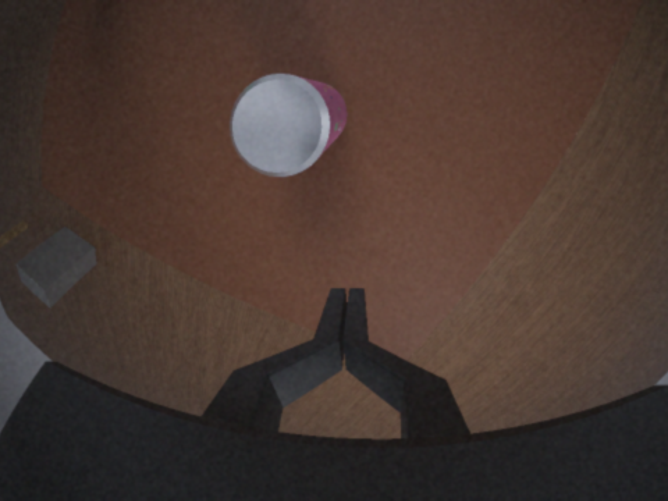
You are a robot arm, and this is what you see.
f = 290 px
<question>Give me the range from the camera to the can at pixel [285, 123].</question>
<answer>0.164 meters</answer>
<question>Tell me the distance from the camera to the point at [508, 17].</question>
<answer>0.188 meters</answer>
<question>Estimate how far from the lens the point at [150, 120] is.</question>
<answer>0.288 meters</answer>
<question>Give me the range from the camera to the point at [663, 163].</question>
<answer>0.805 meters</answer>
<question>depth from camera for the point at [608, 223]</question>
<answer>1.048 meters</answer>
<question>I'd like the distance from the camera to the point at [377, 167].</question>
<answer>0.290 meters</answer>
